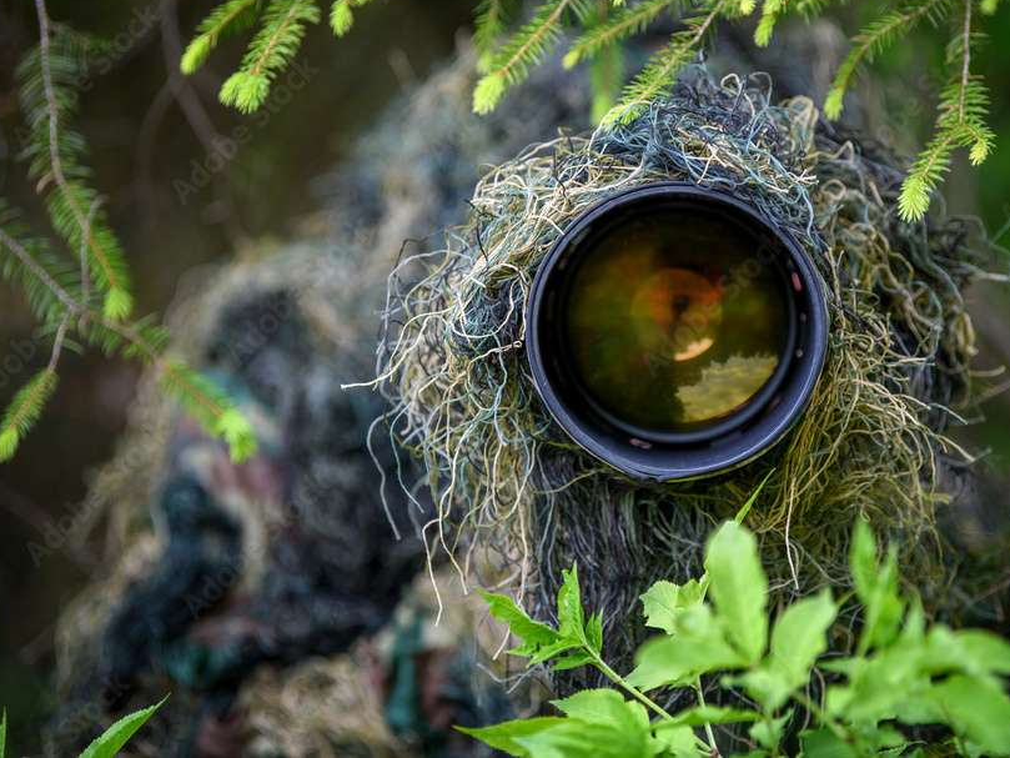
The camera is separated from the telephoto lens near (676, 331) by 386 millimetres.
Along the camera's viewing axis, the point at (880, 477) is 374 millimetres out.
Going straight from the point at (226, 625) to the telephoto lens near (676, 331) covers 346 millimetres.
